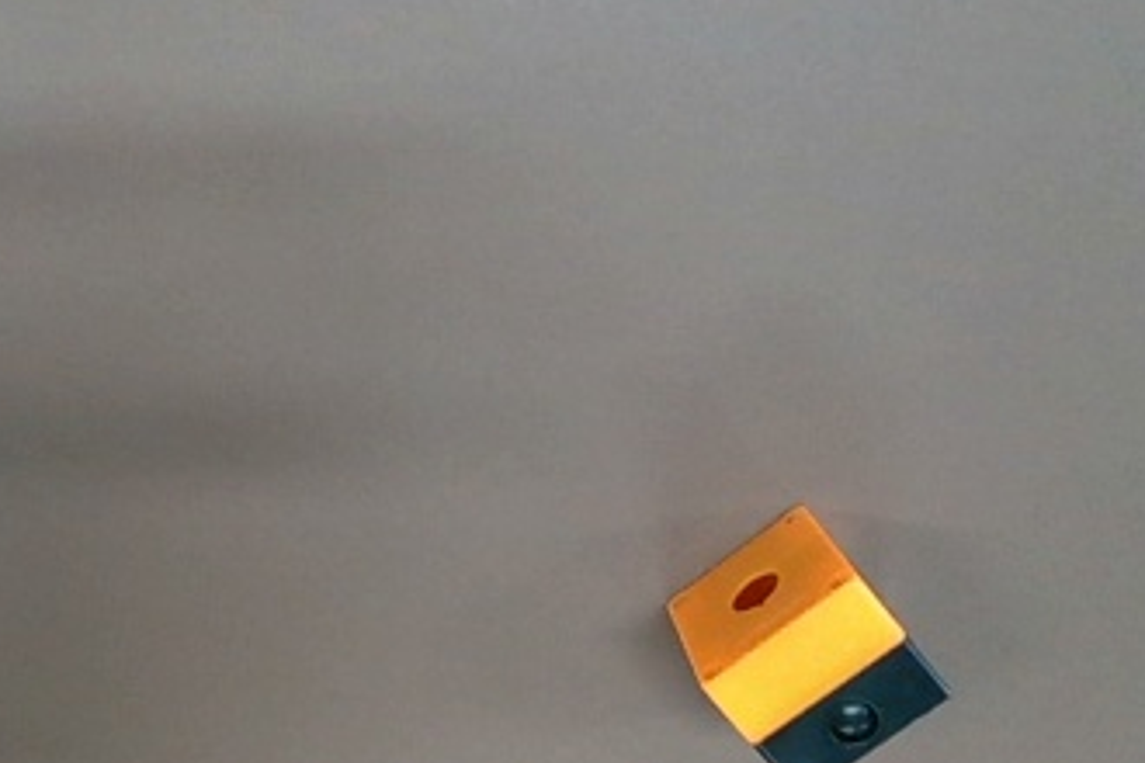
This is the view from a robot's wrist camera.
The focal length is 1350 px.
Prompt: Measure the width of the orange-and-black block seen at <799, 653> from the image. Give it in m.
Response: 0.073 m

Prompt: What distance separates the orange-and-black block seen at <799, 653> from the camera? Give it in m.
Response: 0.505 m

